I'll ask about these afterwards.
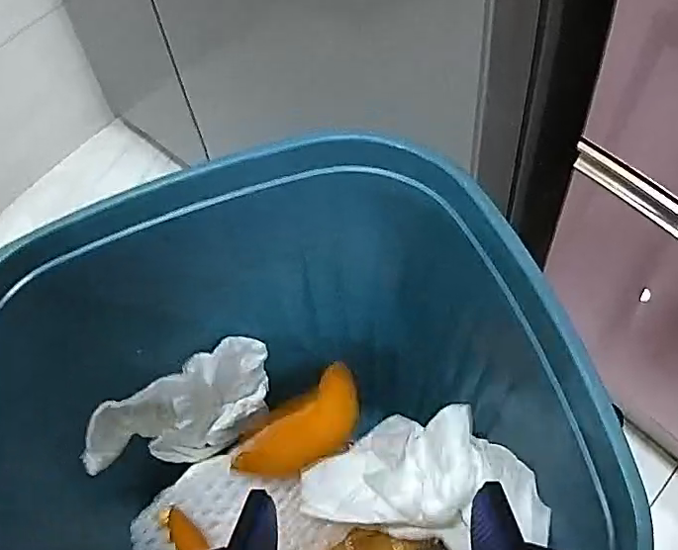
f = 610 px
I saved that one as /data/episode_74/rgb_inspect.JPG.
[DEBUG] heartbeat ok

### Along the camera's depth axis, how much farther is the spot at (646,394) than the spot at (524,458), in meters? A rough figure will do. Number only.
0.48

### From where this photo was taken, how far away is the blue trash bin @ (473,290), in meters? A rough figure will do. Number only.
0.21

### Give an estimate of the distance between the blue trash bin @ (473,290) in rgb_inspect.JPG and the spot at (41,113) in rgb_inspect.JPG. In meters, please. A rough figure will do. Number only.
1.31

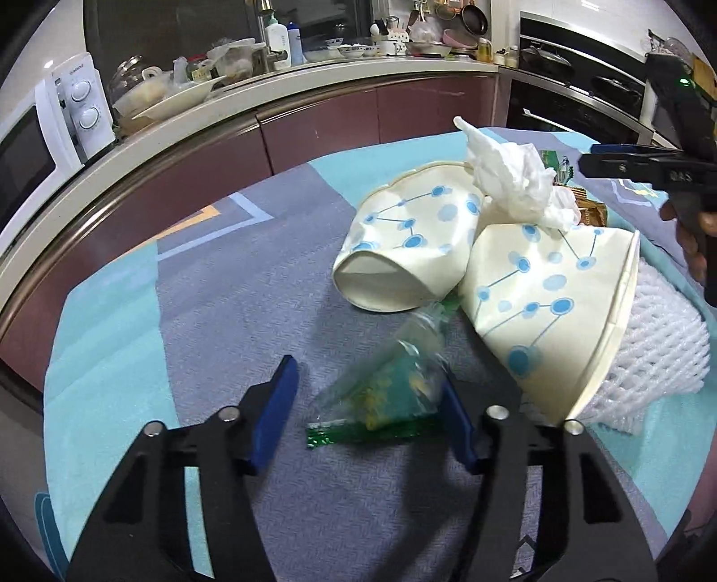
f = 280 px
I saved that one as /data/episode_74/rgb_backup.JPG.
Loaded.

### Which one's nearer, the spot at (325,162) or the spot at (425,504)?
spot at (425,504)

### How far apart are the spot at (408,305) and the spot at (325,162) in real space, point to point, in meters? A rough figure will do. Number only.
0.19

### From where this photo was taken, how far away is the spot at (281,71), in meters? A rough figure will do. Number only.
0.69

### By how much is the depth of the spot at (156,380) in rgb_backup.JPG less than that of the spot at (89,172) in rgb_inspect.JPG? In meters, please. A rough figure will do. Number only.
1.20

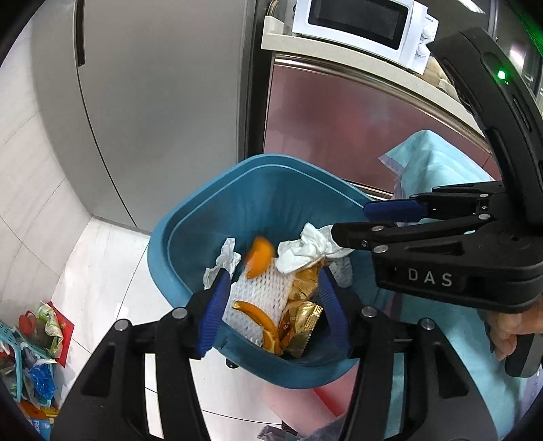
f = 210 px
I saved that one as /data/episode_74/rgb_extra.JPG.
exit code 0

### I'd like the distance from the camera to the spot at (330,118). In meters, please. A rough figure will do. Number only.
0.47

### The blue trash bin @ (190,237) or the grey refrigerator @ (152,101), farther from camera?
grey refrigerator

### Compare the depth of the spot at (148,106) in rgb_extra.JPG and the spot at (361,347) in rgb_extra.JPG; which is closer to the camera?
spot at (361,347) in rgb_extra.JPG

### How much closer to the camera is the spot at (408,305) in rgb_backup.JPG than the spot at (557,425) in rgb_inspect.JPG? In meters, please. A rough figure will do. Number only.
0.03

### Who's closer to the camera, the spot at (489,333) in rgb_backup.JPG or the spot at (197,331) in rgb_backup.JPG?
spot at (489,333) in rgb_backup.JPG

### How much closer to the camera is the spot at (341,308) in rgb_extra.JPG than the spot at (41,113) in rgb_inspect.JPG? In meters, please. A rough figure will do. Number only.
1.15

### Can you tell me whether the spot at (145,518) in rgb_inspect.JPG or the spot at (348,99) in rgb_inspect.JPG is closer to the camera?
spot at (145,518) in rgb_inspect.JPG

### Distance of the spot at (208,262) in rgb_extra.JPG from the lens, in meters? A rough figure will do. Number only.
0.25

